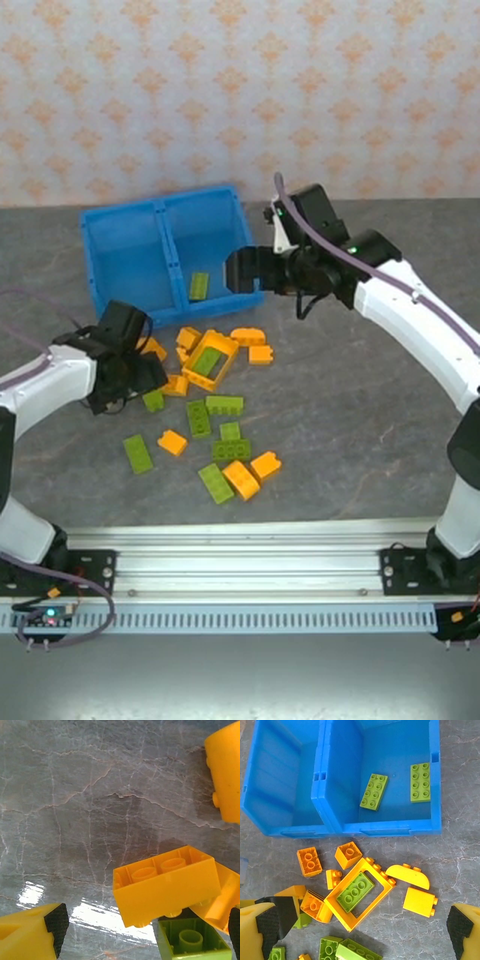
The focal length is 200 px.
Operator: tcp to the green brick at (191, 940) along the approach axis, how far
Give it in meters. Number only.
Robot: 0.009
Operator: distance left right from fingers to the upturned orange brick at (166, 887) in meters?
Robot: 0.008 to the right
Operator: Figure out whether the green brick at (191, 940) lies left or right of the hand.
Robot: right
